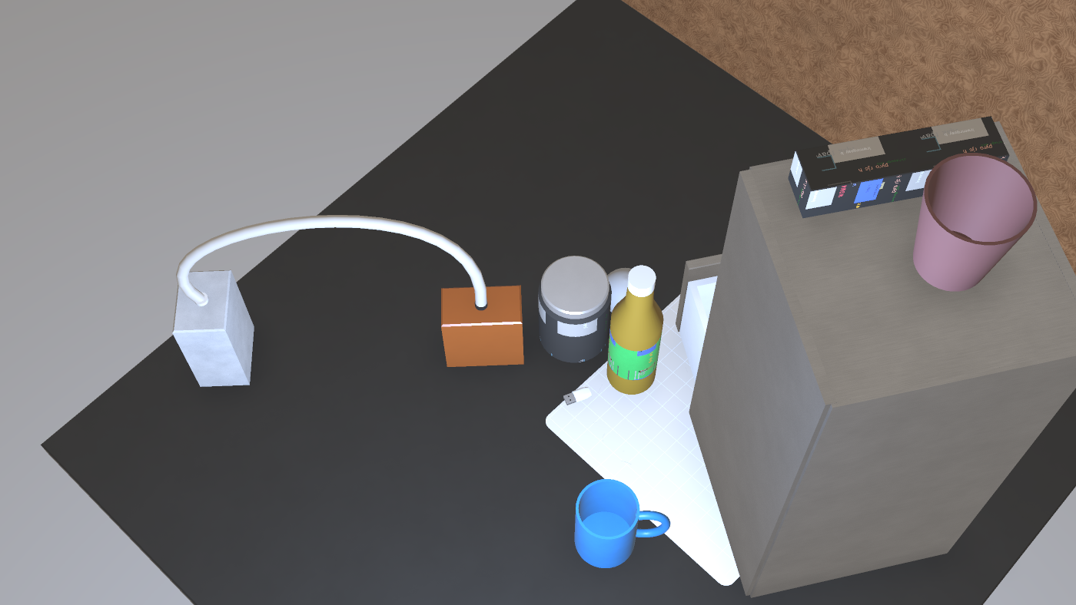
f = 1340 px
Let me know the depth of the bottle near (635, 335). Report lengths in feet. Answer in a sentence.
The bottle near (635, 335) sits about 4.9 feet away.
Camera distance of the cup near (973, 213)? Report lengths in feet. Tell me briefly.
Approximately 3.7 feet.
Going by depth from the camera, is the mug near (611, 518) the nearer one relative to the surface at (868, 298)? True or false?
False
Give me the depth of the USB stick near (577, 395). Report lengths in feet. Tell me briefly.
Approximately 5.3 feet.
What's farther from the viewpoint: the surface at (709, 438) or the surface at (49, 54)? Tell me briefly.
the surface at (49, 54)
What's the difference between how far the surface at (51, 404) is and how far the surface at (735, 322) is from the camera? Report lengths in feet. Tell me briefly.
By about 4.2 feet.
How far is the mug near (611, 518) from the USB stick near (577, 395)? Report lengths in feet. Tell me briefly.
roughly 0.5 feet
